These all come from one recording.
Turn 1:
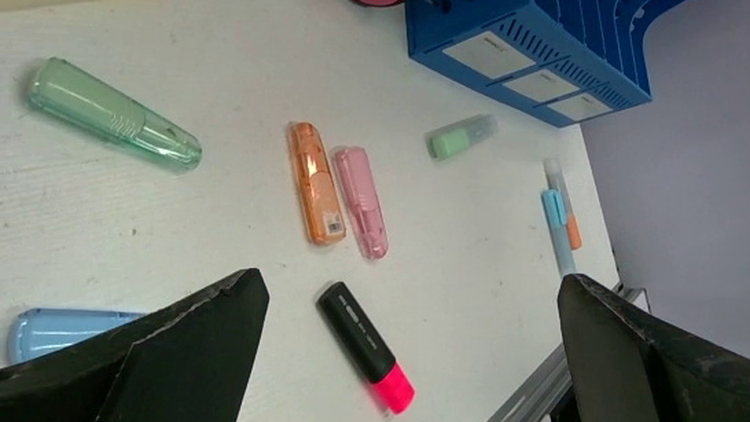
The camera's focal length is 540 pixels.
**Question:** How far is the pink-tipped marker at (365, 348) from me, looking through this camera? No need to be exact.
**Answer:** 15 in.

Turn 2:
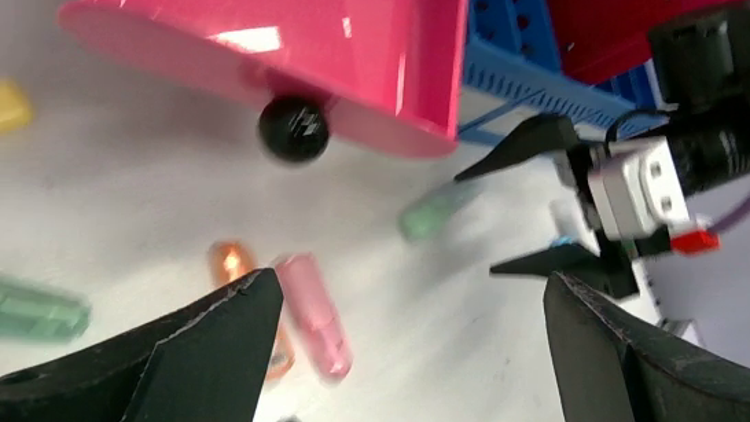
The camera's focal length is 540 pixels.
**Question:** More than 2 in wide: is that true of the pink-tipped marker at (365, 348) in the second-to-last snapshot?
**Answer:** Nope.

